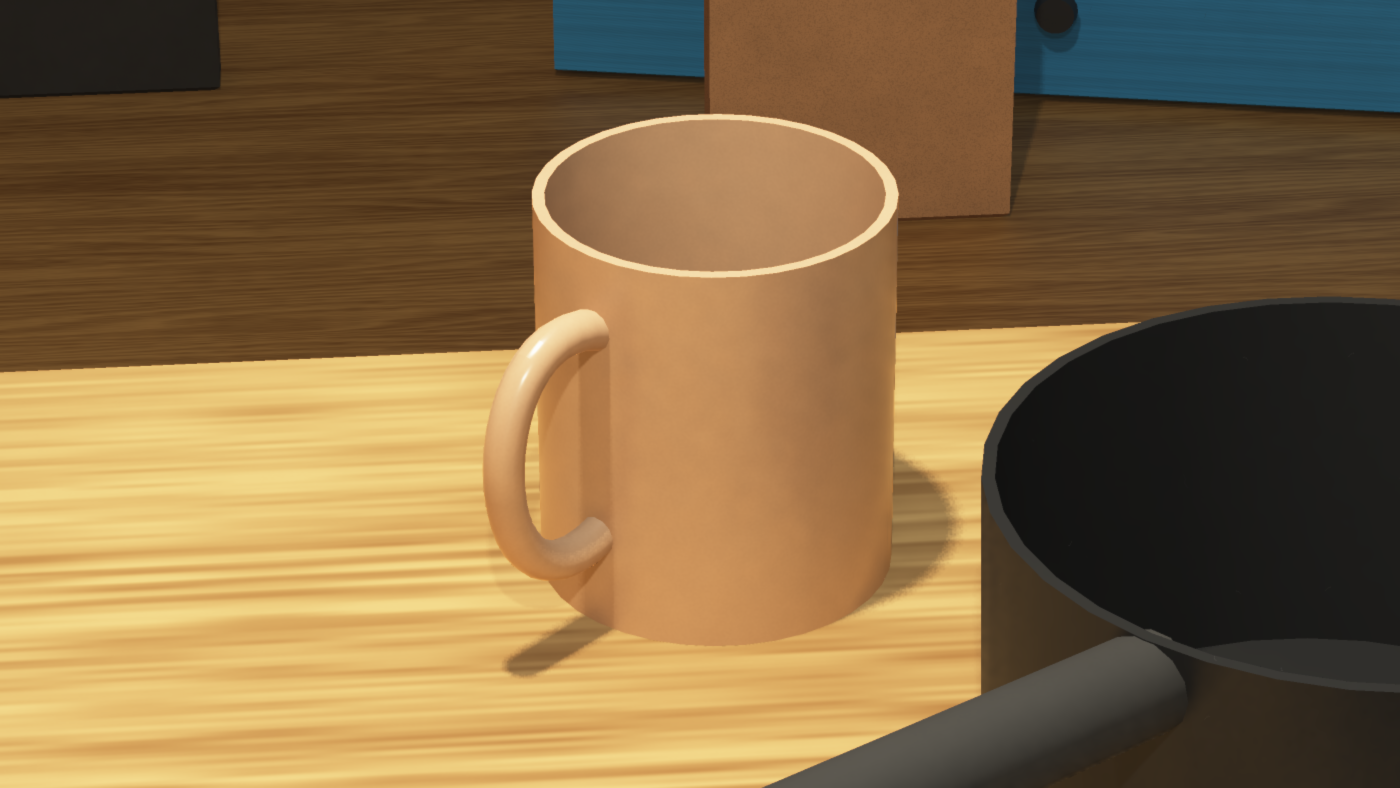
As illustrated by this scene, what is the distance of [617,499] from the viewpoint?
41.02 inches

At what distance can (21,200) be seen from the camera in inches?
105.15

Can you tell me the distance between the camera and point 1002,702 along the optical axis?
84.2 cm

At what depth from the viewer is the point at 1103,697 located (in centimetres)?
85.8

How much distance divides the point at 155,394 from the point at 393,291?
1398 mm

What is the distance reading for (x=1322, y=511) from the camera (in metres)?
1.032

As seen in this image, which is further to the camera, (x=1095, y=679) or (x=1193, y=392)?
(x=1193, y=392)

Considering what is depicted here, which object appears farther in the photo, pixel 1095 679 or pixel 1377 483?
pixel 1377 483

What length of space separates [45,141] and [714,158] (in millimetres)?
1715

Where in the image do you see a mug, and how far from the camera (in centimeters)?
[705,381], 101.8 centimeters

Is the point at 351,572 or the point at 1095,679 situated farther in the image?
the point at 351,572

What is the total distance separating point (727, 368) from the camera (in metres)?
1.017

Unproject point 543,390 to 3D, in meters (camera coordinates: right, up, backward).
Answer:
(-0.038, 0.001, -1.054)

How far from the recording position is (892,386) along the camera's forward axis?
3.475 feet

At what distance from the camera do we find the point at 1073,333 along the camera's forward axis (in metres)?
1.194

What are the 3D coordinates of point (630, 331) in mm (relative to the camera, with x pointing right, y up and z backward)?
(-16, 15, -1017)

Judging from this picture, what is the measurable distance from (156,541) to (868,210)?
20.1cm

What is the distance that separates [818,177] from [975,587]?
0.110 m
